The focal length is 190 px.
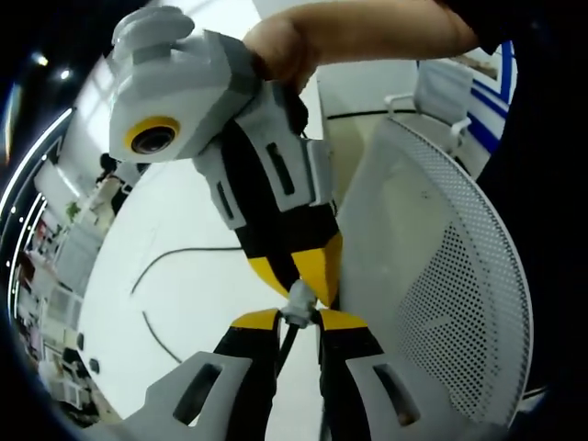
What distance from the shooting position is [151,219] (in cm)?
58.1

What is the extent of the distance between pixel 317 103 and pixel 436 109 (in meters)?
0.821

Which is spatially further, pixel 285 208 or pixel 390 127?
pixel 390 127

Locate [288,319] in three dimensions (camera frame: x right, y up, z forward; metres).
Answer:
(-0.005, -0.056, 0.103)

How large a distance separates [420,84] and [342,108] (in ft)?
3.978

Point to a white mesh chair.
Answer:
[441,277]

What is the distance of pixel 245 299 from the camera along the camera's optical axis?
322 mm

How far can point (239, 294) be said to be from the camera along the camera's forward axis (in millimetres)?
331

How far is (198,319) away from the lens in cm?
31.5

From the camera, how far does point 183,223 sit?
0.501 meters

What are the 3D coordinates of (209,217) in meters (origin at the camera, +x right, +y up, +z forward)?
(-0.230, 0.014, 0.480)

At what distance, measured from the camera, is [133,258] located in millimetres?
483

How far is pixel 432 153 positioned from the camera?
0.416ft

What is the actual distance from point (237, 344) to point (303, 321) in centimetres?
4.4

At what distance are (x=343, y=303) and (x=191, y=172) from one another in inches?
28.31

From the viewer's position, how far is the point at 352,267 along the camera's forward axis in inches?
11.95

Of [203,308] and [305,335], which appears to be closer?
[305,335]

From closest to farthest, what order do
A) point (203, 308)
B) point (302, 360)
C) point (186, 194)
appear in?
point (302, 360) < point (203, 308) < point (186, 194)
